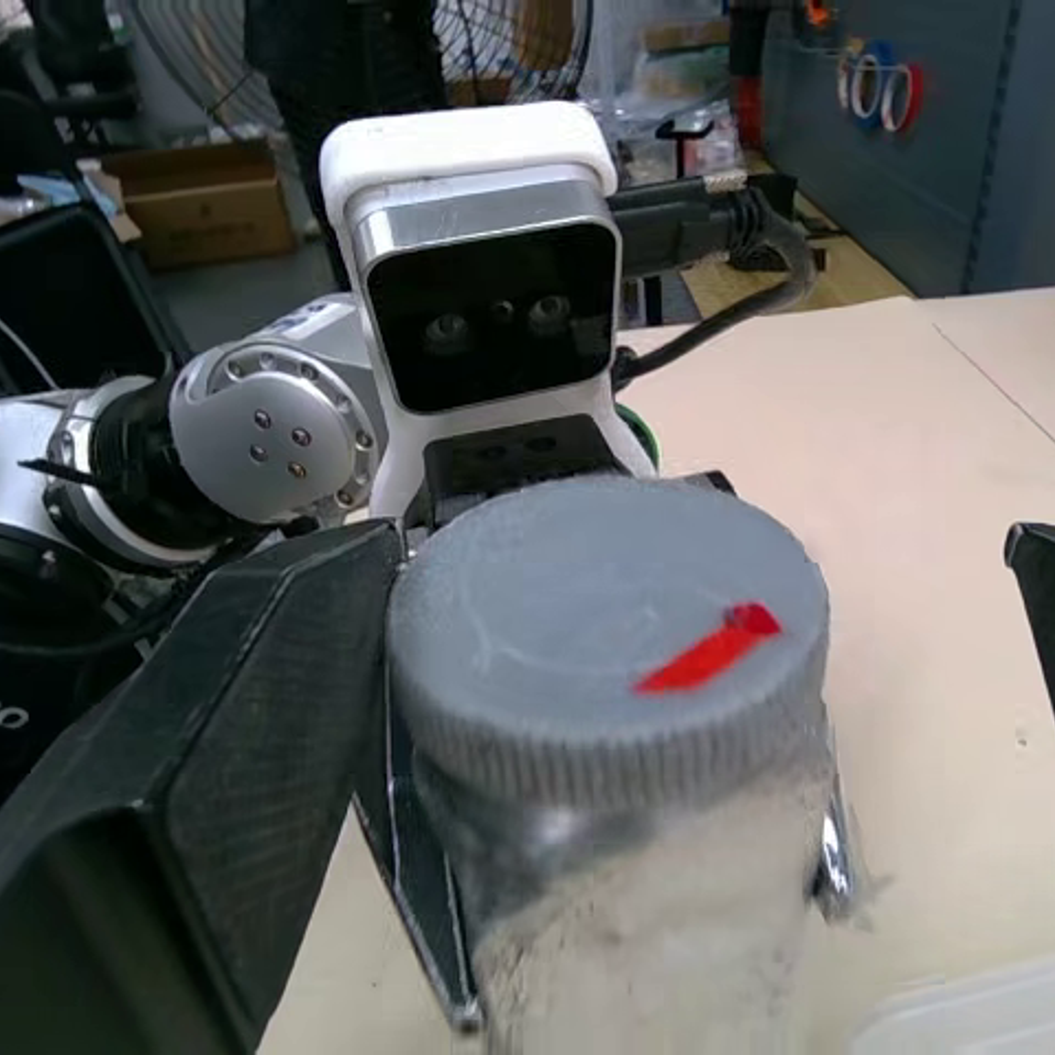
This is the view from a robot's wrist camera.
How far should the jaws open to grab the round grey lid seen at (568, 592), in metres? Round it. about 0.04 m
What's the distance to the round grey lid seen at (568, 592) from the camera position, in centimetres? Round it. about 9 cm
